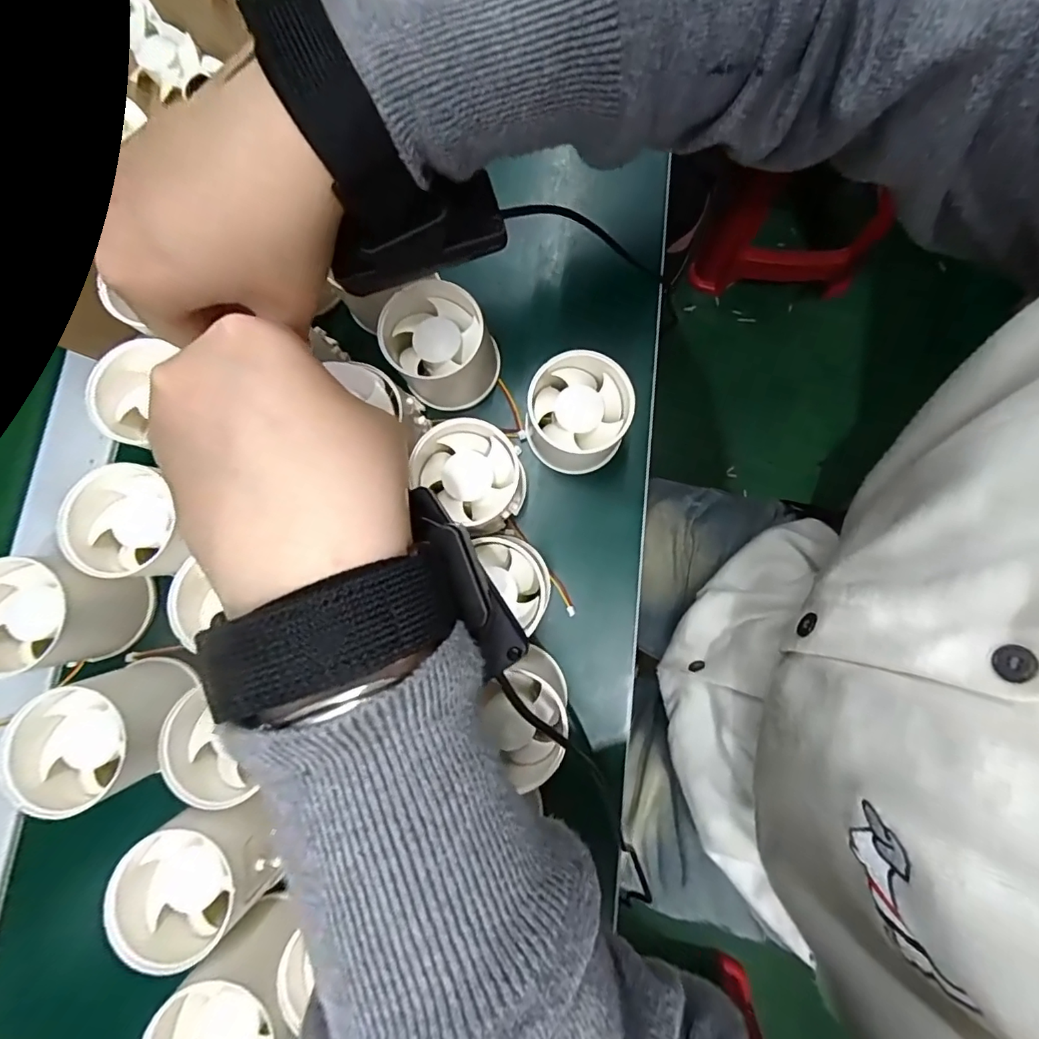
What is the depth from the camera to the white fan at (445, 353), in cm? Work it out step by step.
Edge pixels: (411, 283), (466, 410)
Physical size across the line of sight: about 7.4 cm
Size in the image = sqrt((466 - 411)^2 + (410 - 283)^2) = 138 px
Focal length: about 520 px
Depth = focal length * physical size / size in the image = 520 * 7.4 / 138 = 27.9 cm
